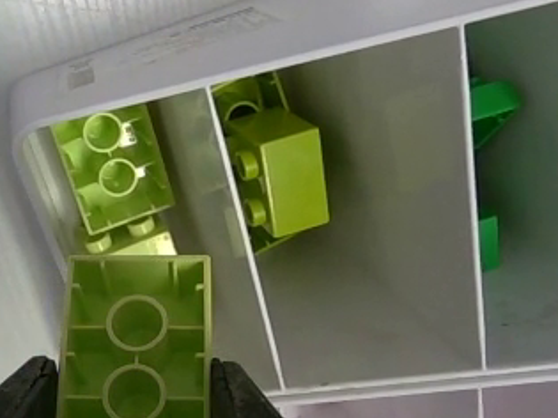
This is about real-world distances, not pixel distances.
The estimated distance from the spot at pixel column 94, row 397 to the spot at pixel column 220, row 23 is 13.0 cm.
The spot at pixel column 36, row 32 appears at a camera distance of 23.0 cm.
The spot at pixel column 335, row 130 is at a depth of 23.2 cm.
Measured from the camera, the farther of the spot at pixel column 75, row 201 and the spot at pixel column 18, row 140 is the spot at pixel column 75, row 201.
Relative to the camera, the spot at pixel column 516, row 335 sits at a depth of 20.6 cm.
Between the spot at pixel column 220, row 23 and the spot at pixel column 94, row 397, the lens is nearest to the spot at pixel column 94, row 397.
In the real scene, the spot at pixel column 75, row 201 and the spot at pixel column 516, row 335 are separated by 13.5 cm, point to point.
